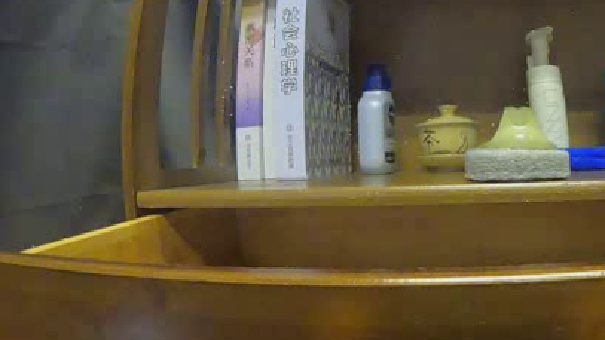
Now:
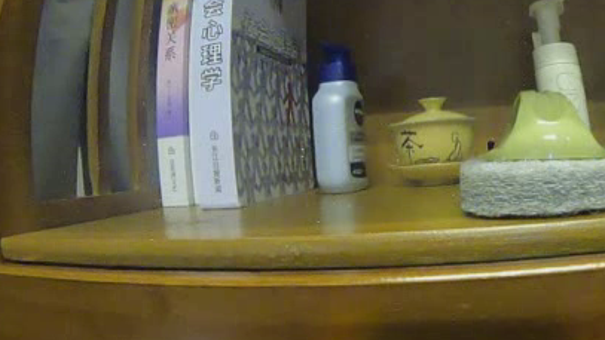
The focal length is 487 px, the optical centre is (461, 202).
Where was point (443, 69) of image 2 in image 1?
[458, 80]
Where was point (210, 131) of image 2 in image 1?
[287, 124]
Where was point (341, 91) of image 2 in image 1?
[379, 98]
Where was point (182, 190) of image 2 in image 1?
[255, 167]
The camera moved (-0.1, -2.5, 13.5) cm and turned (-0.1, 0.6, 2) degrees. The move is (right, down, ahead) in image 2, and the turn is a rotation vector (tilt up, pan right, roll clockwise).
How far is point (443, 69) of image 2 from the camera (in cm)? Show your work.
Same point in image 1: (458, 80)
Lens distortion: too large to triangulate
Depth by eye ≈ 50.1 cm
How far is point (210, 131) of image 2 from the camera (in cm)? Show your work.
Same point in image 1: (287, 124)
Lens distortion: too large to triangulate
Depth by eye ≈ 30.0 cm
